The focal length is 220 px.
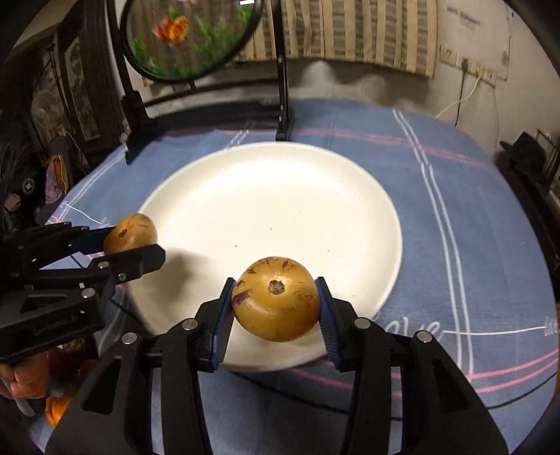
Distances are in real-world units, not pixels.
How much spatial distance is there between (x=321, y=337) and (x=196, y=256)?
0.134 meters

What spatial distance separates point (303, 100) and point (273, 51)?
1.359ft

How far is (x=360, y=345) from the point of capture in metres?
0.067

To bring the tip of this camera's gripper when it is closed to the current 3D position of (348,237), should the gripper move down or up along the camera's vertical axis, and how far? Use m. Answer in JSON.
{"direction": "up", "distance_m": 0.029}

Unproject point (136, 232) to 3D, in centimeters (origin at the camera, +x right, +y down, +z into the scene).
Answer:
(-9.5, 0.3, 12.3)

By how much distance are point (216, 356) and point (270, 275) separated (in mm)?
48

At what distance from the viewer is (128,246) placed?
119mm

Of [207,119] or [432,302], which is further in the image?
[207,119]

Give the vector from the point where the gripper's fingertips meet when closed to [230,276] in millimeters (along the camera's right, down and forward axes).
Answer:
(-41, 4, 48)

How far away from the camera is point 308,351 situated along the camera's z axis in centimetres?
10.8

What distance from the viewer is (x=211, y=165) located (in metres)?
0.255

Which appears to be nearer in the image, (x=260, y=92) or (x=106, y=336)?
(x=106, y=336)

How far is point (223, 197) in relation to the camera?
0.241m

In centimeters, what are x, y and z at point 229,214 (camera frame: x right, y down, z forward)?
(-5.1, -1.5, 22.4)

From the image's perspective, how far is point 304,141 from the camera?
31.7 centimetres

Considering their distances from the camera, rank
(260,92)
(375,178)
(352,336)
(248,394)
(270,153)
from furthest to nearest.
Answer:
(260,92) > (270,153) > (375,178) > (248,394) > (352,336)

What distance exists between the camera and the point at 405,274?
159 millimetres

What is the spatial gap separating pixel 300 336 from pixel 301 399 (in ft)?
0.208

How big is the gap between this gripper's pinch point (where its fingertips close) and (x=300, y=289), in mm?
34

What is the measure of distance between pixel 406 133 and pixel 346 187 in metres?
0.222

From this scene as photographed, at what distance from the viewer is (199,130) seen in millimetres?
401

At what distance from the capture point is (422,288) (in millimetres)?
147

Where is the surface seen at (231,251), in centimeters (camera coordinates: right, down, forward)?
(-4.2, 2.0, 19.4)

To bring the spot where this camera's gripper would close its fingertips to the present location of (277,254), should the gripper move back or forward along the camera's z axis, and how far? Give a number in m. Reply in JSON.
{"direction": "forward", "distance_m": 0.058}

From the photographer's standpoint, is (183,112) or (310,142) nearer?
(310,142)

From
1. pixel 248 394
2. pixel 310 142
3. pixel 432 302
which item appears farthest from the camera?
pixel 310 142

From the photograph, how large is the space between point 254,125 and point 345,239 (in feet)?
1.056
